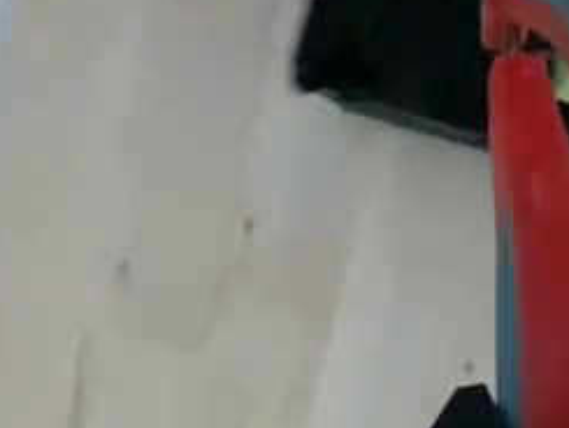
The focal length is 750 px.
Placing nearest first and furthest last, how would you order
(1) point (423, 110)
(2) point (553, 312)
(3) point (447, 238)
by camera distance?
(2) point (553, 312) → (1) point (423, 110) → (3) point (447, 238)

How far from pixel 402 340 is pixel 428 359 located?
1.2cm

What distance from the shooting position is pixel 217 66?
293 mm

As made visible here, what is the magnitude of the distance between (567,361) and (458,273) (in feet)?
0.711

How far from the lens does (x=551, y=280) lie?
0.075 metres

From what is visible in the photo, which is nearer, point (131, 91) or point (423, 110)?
point (423, 110)

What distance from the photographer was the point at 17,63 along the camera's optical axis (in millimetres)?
306

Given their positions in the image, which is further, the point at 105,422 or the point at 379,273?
the point at 105,422

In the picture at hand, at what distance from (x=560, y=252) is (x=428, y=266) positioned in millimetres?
210

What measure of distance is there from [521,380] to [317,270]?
0.221 metres

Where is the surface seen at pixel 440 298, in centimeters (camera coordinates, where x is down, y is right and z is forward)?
(3.2, 6.0, 28.4)

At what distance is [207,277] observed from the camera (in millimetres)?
301

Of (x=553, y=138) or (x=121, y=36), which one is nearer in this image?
(x=553, y=138)

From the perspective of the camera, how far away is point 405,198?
0.283 meters

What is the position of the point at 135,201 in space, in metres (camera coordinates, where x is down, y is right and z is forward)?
(-0.004, -0.053, 0.303)

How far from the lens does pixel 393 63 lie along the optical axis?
257mm

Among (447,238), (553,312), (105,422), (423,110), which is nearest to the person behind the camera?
(553,312)

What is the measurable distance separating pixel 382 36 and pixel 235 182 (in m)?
0.079

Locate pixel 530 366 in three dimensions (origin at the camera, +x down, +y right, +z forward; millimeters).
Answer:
(15, 24, 71)

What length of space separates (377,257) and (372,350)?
0.037 m

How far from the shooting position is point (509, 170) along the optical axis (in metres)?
0.091

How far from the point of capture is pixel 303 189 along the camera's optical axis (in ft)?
0.953

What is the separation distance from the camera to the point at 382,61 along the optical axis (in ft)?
0.846
